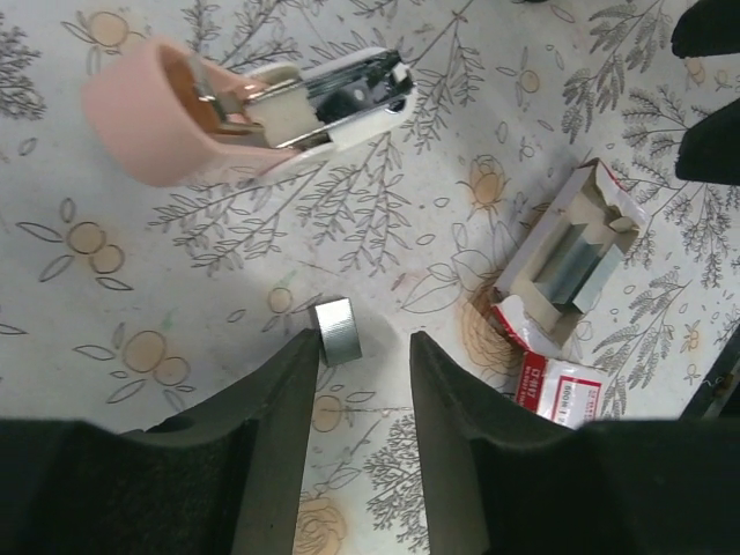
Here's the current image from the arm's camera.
As seen in the photo, which lies farther from the camera: the small pink stapler at pixel column 243, row 104 or the red-and-white box sleeve at pixel column 567, row 387? I'd go with the red-and-white box sleeve.
As seen in the photo, which lies farther from the camera: the staple box at pixel column 572, row 260 or the loose staple block at pixel column 338, row 330? I'd go with the staple box.
As seen in the photo, which lies farther from the camera: pixel column 518, row 84 or pixel column 335, row 331? I'd go with pixel column 518, row 84.
As seen in the photo, which lies farther from the camera: pixel column 689, row 108 or pixel column 352, row 51? I'd go with pixel column 689, row 108.
Distance of pixel column 503, row 98 from the lens? About 17.7 centimetres from the camera.
Pixel column 357, row 311: less than 7 centimetres from camera? Write 1 for yes and 0 for no. 0
Can you tell how far pixel column 401, row 339 is from the camera? Its depth is about 16.4 centimetres.
